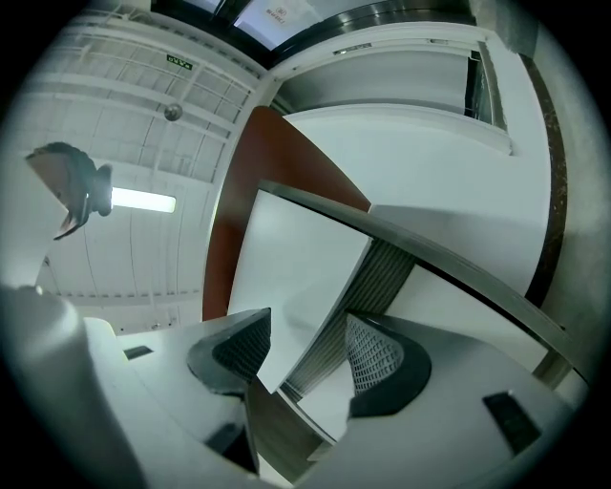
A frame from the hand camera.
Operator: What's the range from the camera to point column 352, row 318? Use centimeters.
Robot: approximately 8.1 centimeters
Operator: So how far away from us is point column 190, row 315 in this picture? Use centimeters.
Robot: approximately 223.5 centimeters
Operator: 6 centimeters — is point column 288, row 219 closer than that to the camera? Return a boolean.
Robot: false
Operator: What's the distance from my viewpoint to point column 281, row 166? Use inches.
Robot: approximately 7.1 inches
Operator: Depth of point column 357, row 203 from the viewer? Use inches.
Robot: approximately 14.9 inches
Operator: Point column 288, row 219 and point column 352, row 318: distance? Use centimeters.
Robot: approximately 8.7 centimeters
